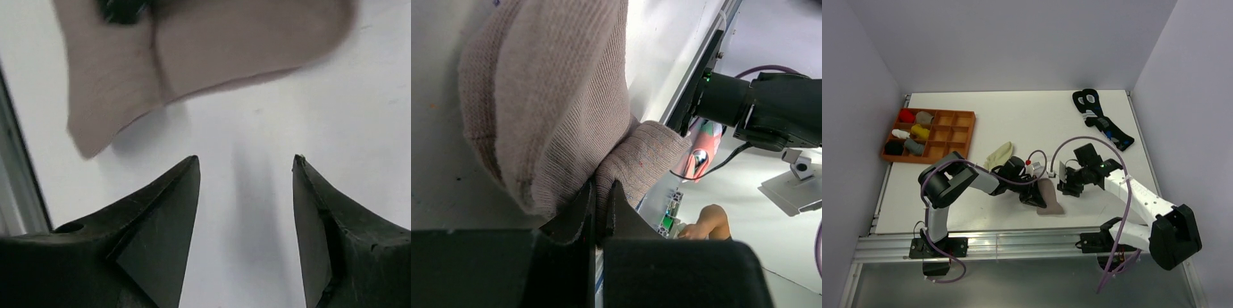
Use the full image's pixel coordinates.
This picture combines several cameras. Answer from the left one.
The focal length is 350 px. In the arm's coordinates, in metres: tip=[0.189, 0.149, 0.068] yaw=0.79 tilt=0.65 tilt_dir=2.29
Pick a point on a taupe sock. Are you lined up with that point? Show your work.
Taupe sock: at (223, 35)
Going straight down, the gripper lands at: (243, 129)
Error right in the image ≈ -0.011 m
Error up in the image ≈ 0.055 m
Image right, in the arm's axes = (cos(yaw), sin(yaw)) = (cos(0.79), sin(0.79)) = (0.704, 0.710)
Image up, in the arm's axes = (-sin(yaw), cos(yaw)) = (-0.710, 0.704)
Move = error right * image right + error up * image up = -0.011 * (0.704, 0.710) + 0.055 * (-0.710, 0.704) = (-0.047, 0.031) m
New position = tip + move = (0.189, 0.149) + (-0.047, 0.031) = (0.142, 0.180) m
Length of the move = sqrt((-0.047)^2 + 0.031^2) = 0.056 m
Lined up (within 0.02 m)? 0.056 >= 0.02, so no
